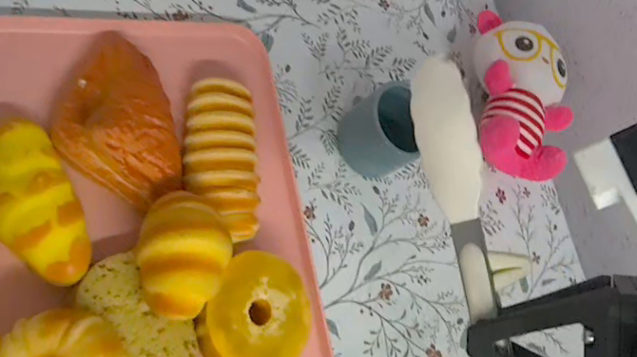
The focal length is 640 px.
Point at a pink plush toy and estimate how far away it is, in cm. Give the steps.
Position in the image: (522, 70)
Opposite edges: (518, 22), (530, 179)
Size in pixels = √((530 - 518)² + (179 - 22)²) = 157 px
Real size ≈ 17.6 cm
Distance from the camera = focal length · real size / size in pixels = 640 · 17.6 / 157 = 71.7 cm
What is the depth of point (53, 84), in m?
0.53
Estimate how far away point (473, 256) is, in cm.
35.3
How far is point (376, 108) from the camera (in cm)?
60.9
